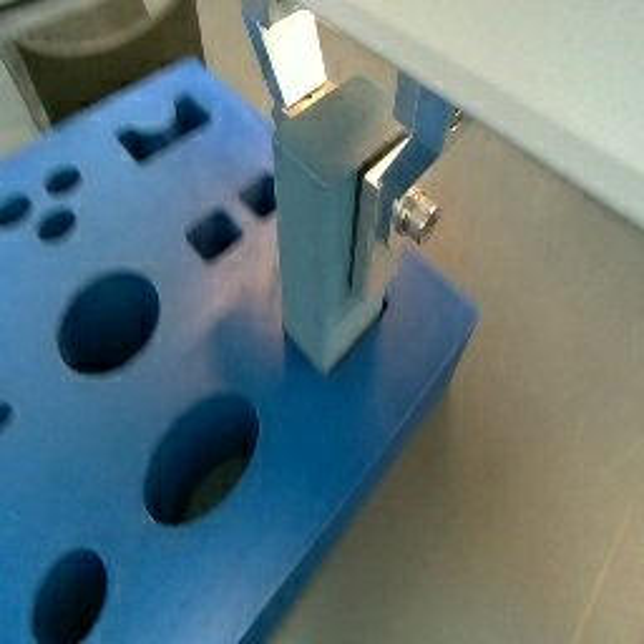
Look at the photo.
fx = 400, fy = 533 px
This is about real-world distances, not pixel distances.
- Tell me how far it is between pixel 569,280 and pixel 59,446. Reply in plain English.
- Around 0.285 meters, point to point.
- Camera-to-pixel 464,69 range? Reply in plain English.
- Roughly 0.066 meters.
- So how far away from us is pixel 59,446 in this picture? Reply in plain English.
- Looks like 0.144 meters.
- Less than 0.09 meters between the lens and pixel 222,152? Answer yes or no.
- No
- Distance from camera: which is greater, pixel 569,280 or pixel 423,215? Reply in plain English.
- Pixel 569,280 is the more distant one.
